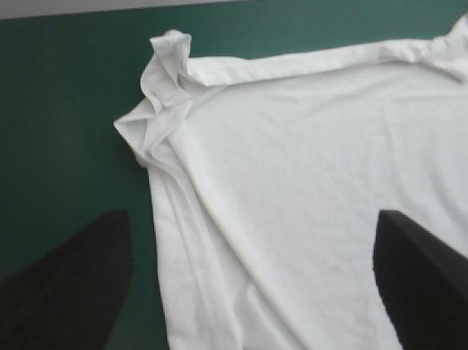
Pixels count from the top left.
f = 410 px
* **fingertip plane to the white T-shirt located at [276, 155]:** 33 centimetres
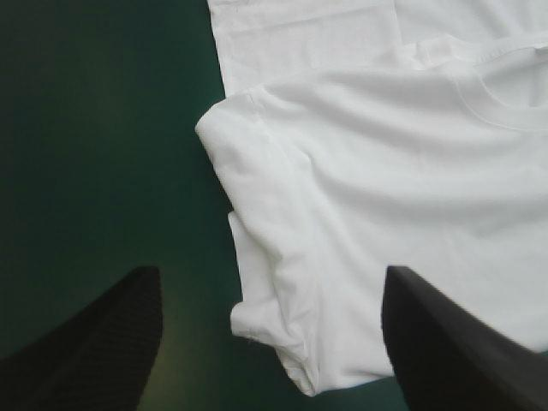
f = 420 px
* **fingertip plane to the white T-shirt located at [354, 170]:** 24 centimetres
